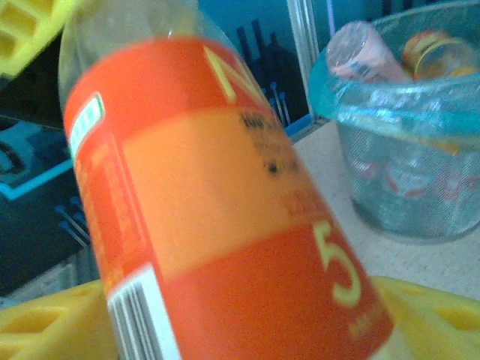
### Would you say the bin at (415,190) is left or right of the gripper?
right

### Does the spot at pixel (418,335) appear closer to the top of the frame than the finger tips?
no

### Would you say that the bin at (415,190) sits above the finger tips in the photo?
yes

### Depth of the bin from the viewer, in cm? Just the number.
40.1

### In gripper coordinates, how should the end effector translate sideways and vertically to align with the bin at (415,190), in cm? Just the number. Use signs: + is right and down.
(23.8, 11.5)

